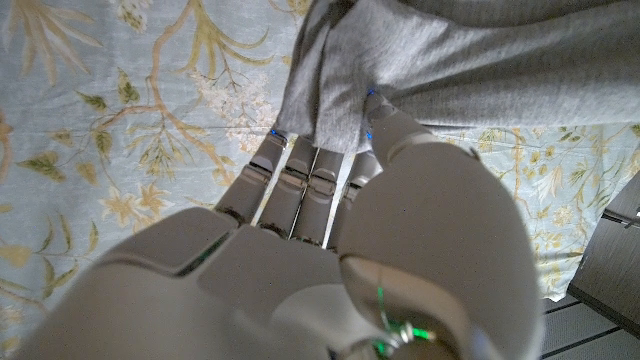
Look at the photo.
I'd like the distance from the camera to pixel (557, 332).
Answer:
1.395 meters
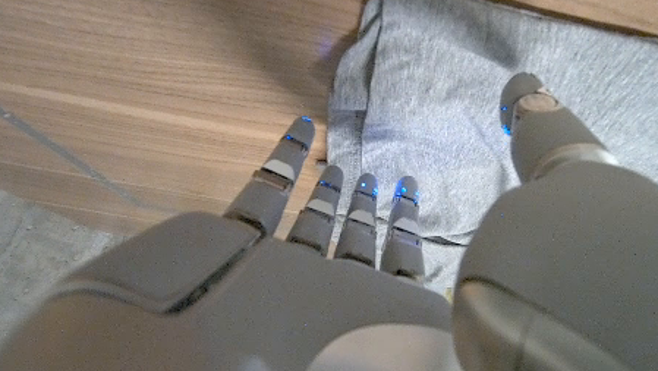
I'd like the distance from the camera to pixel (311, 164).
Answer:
0.290 meters
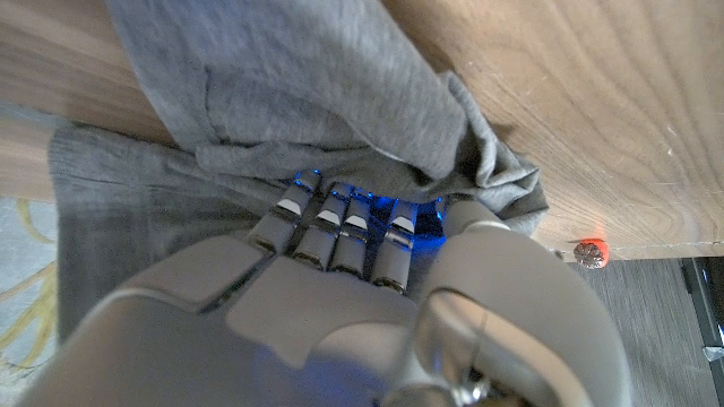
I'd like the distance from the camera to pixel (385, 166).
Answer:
0.119 meters
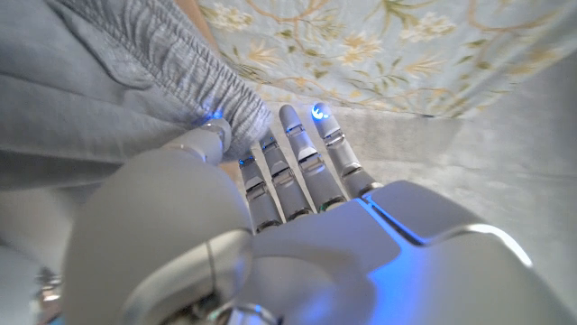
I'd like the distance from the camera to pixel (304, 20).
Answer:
0.439 meters
